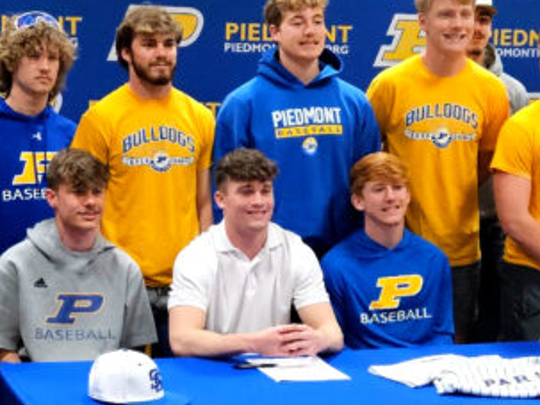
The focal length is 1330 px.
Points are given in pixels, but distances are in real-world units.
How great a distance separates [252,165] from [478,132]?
96 centimetres

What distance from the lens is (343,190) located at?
402 centimetres

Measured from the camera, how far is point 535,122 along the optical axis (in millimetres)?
4020

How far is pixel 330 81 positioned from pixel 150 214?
68cm

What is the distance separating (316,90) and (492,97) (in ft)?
1.91

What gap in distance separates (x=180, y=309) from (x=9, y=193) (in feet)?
2.46

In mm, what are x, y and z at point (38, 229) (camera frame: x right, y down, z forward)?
(-628, 72, 3567)

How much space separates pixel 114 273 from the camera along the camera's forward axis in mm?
3608

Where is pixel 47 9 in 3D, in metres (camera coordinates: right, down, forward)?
(-0.75, -0.64, 4.44)

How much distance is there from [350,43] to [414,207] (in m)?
0.98

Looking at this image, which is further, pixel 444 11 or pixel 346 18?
pixel 346 18

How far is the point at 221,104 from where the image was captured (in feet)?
14.2

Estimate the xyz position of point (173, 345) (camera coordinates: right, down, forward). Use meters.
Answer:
(-0.25, 0.38, 3.48)

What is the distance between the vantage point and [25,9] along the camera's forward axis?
442 centimetres

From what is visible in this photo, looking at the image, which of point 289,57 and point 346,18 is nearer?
point 289,57

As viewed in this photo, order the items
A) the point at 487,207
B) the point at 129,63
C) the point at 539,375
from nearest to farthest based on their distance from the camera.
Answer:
the point at 539,375 → the point at 129,63 → the point at 487,207

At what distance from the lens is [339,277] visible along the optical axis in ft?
12.4

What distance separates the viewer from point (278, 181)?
3.99m

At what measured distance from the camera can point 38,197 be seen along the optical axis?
3.97 m

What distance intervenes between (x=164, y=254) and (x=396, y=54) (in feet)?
4.92

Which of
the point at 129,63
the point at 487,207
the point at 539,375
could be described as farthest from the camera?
the point at 487,207

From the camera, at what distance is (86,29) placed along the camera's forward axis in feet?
14.7
